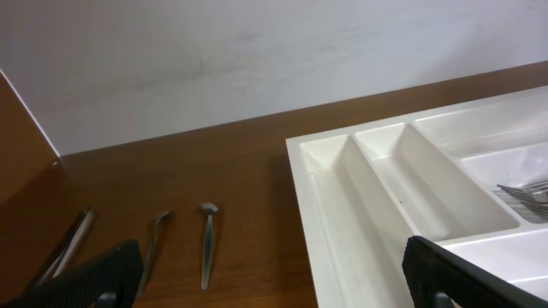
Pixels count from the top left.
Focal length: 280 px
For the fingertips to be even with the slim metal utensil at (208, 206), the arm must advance 0.25 m.
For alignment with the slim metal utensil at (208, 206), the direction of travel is left.
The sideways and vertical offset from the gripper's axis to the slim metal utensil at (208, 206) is 0.09 m to the left and 0.17 m down.
